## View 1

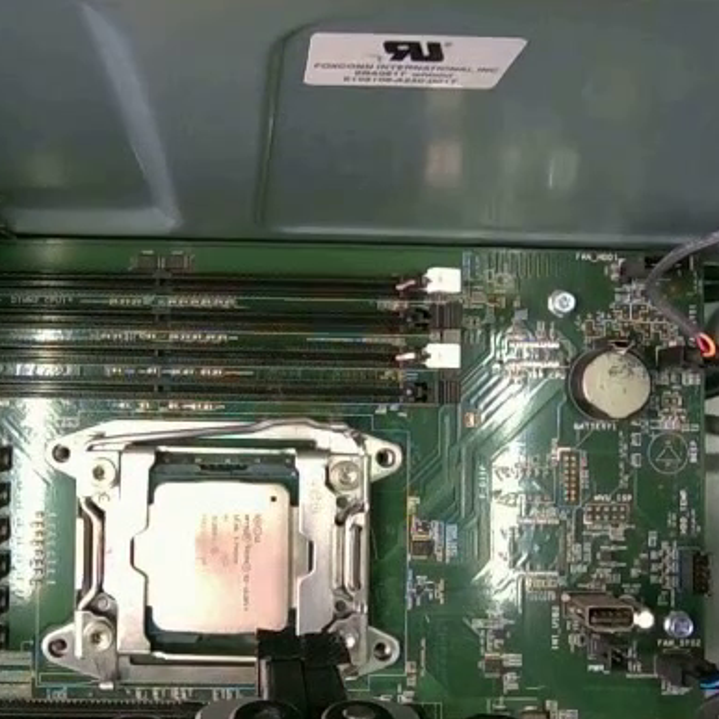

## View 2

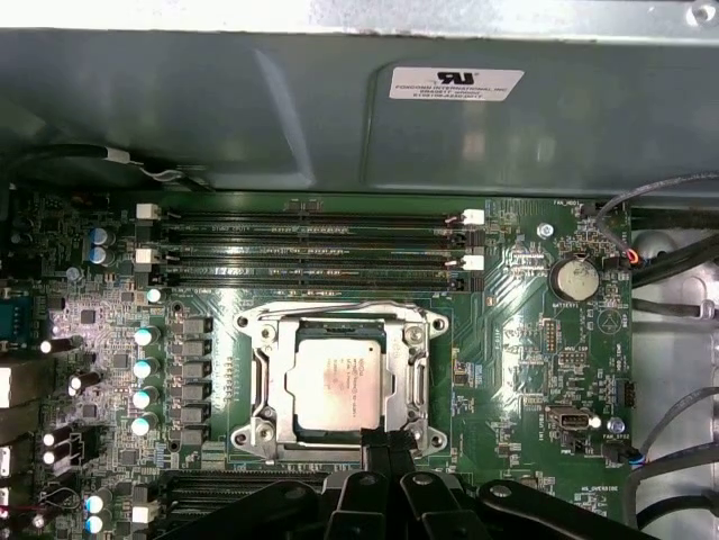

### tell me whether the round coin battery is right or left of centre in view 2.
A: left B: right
B: right

